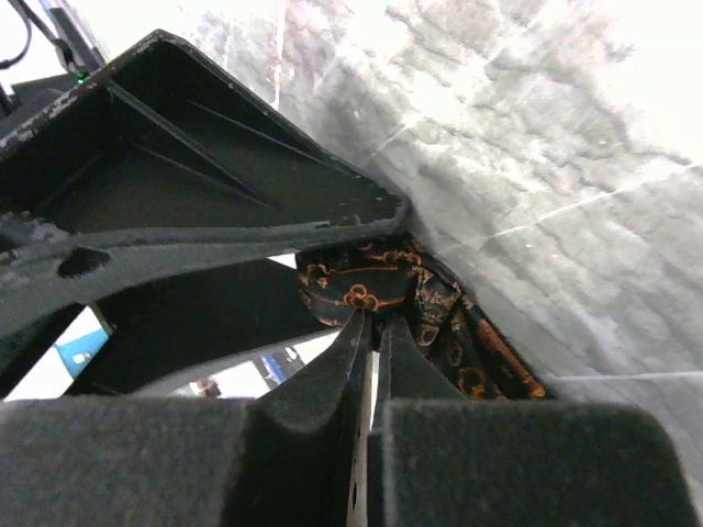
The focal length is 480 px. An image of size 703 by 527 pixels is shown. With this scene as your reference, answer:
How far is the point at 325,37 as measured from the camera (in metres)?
0.14

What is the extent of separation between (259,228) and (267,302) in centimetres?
7.1

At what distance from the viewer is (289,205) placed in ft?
0.42

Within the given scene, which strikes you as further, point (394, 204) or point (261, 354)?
point (261, 354)

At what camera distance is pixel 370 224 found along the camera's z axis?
0.13 meters

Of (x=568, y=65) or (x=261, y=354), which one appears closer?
(x=568, y=65)

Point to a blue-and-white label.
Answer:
(76,354)

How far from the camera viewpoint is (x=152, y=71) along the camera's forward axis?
128mm

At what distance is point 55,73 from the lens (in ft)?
1.52

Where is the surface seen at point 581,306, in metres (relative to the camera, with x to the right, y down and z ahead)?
(0.051, 0.010, 0.102)

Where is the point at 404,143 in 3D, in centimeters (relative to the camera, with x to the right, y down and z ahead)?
(1.5, -3.3, 13.0)

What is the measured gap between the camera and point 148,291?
7.25 inches

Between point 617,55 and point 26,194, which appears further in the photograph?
point 26,194

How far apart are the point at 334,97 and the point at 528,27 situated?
0.246 feet

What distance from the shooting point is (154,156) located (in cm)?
12.7

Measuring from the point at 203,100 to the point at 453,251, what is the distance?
82 millimetres

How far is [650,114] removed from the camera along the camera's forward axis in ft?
0.24

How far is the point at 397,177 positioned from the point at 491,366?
6.0 centimetres
